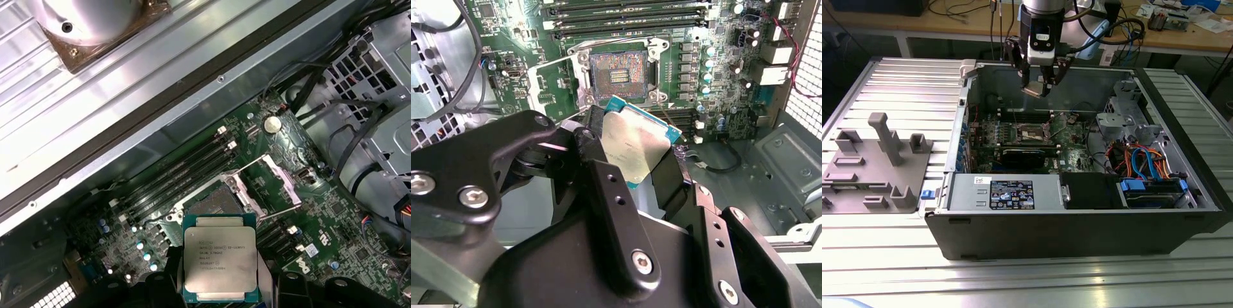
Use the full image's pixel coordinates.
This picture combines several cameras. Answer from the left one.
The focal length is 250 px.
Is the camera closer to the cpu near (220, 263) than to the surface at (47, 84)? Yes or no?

yes

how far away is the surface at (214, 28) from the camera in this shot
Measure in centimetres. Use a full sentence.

The camera sees the surface at (214, 28) at a depth of 32.7 cm.

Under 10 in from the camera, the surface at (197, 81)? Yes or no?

yes

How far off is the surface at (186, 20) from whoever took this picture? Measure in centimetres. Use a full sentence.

The z-distance from the camera to the surface at (186, 20) is 33.0 cm.

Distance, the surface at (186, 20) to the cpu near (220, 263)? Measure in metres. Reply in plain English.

Straight-line distance, the surface at (186, 20) to the cpu near (220, 263): 0.304 m.

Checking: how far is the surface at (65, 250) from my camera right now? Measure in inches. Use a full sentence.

In camera coordinates, the surface at (65, 250) has a depth of 10.8 in.

